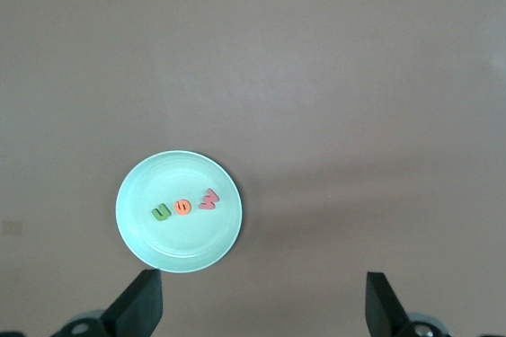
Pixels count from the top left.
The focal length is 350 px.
- Estimate the straight-line distance from the gripper tips to the blue plate at (x=178, y=204). [inches] Just the number.
= 17.1
